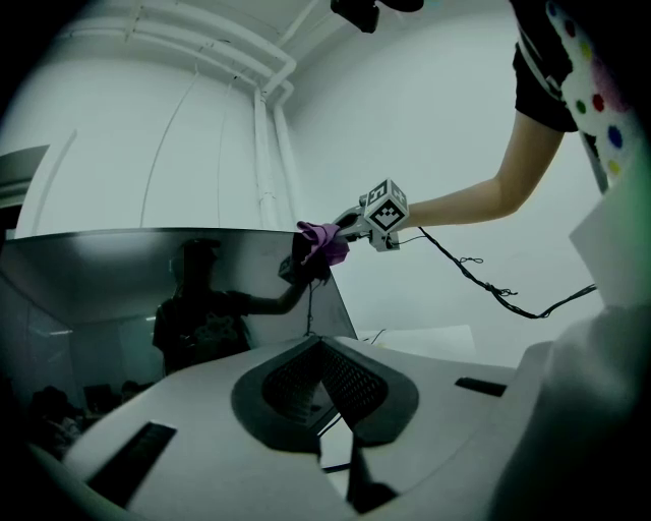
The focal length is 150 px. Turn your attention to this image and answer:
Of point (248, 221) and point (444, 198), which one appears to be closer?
point (444, 198)

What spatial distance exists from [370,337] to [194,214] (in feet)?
3.219

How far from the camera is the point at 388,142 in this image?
737 mm

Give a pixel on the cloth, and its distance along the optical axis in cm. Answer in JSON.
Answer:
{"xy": [320, 243], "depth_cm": 36.0}

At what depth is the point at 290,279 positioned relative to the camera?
284mm

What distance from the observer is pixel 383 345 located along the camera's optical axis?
0.602m

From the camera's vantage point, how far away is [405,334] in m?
0.653

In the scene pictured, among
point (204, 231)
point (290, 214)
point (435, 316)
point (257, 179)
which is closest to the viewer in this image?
point (204, 231)

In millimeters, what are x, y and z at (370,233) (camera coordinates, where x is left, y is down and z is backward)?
(-106, -61, -328)

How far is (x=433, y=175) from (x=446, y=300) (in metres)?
0.633

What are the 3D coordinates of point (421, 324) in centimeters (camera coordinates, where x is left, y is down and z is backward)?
(-50.1, 32.2, -66.8)

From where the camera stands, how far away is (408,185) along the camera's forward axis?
0.701m

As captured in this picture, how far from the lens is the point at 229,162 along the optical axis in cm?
66.5

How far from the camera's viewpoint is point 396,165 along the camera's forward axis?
0.726 metres

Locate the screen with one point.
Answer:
(121, 296)

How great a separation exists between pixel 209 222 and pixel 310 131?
109.1 centimetres

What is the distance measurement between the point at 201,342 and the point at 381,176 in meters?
0.977

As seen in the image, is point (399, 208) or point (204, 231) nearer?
point (204, 231)

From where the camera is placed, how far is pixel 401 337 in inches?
24.97
